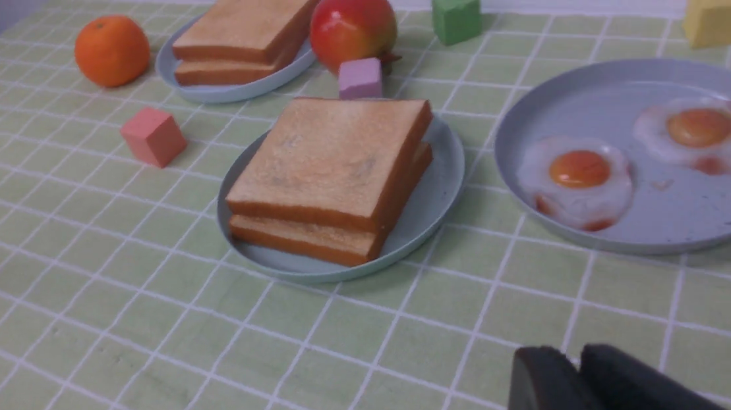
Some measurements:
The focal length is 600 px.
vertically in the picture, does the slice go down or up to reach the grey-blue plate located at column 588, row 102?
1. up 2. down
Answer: 1
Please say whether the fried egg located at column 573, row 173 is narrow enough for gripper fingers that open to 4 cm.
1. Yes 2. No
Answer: 2
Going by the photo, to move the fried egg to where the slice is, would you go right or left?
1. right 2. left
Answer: 2
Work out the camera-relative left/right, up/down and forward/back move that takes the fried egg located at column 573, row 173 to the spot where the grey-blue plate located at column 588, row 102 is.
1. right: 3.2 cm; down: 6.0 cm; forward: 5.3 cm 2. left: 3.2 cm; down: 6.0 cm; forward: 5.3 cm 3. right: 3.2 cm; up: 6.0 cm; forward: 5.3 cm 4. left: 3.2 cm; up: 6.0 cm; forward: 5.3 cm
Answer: 3
